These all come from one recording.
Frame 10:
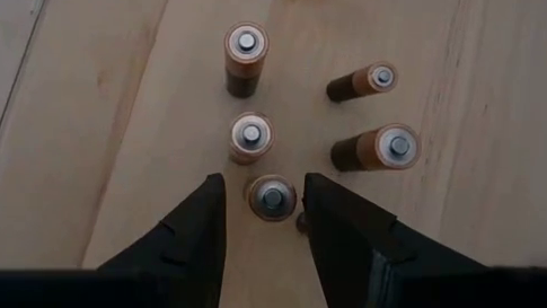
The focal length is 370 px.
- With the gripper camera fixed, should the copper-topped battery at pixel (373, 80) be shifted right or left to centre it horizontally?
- left
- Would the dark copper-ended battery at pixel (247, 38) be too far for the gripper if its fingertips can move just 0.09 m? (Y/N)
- N
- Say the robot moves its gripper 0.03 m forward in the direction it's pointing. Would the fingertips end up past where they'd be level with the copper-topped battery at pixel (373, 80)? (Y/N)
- Y
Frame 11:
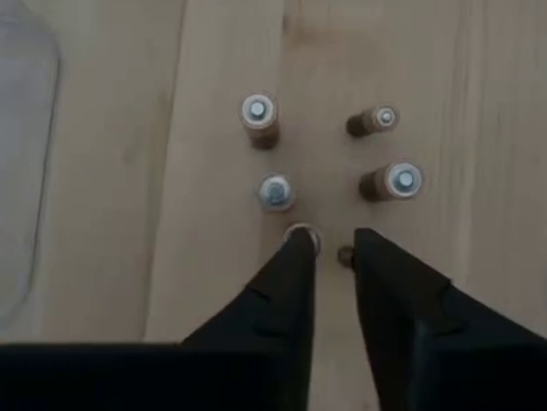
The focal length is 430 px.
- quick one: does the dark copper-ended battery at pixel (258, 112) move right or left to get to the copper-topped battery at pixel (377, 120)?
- right
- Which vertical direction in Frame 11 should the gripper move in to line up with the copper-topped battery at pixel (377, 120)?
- up
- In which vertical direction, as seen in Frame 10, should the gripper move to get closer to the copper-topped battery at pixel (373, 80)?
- up
